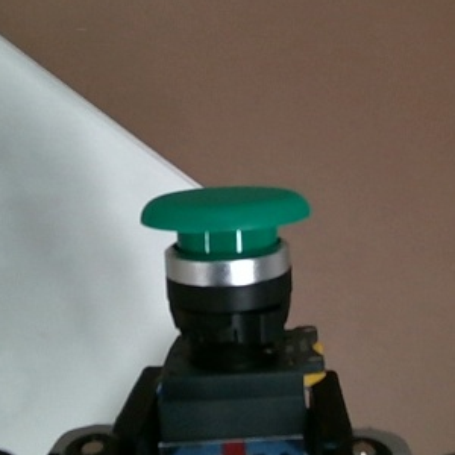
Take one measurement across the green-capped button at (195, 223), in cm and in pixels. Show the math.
Actual size ≈ 3.4 cm
Edges: (143, 223), (288, 223)
Size in pixels = 288 - 143 = 145 px
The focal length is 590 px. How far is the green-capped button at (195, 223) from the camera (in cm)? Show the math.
Distance = focal length · actual size / size in pixels = 590 · 3.4 / 145 = 13.8 cm
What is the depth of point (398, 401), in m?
0.48
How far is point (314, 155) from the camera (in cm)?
48.0
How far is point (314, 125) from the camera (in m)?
0.48
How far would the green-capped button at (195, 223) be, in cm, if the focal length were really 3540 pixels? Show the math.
Distance = focal length · actual size / size in pixels = 3540 · 3.4 / 145 = 83.0 cm
